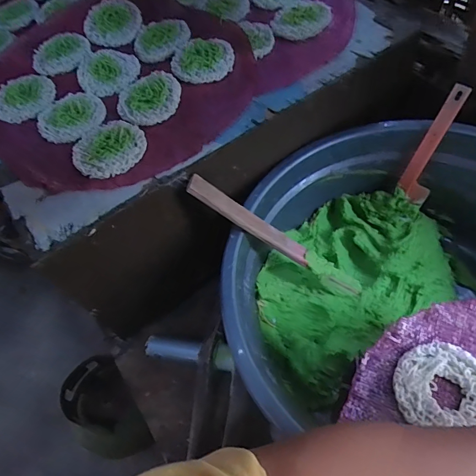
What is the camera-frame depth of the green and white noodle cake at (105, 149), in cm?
42.8
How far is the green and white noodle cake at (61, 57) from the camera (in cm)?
52.3
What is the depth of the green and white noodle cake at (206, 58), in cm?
48.2
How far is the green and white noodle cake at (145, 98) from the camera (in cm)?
46.1
